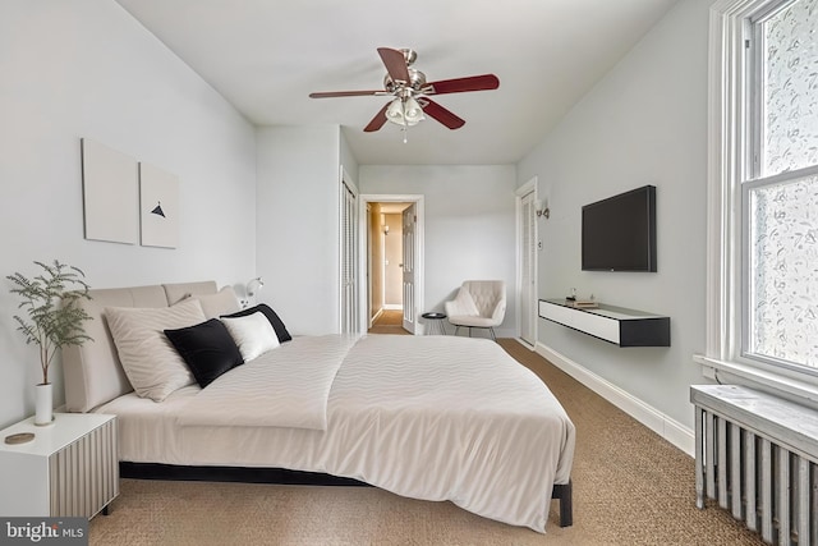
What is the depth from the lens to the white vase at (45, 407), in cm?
148.9
